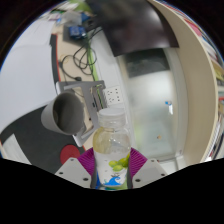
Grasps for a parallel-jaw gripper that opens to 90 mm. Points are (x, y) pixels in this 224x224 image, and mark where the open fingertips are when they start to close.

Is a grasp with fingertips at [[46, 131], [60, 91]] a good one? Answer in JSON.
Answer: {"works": true}

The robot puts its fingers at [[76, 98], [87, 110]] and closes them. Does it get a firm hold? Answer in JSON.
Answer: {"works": false, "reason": "misses"}

